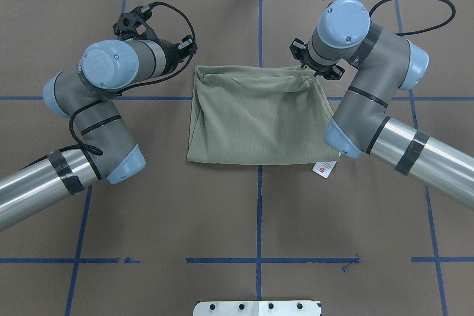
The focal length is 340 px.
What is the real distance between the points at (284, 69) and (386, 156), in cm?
43.1
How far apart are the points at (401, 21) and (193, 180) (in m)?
0.732
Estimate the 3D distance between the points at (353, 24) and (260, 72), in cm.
39.2
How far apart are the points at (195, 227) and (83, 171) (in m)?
0.289
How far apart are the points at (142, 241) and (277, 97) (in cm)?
47.1
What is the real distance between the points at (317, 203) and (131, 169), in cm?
41.7
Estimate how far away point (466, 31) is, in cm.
98.0
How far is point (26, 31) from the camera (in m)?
0.971
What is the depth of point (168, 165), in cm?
83.1
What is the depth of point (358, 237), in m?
0.780
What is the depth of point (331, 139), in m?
0.595
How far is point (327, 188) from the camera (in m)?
0.817
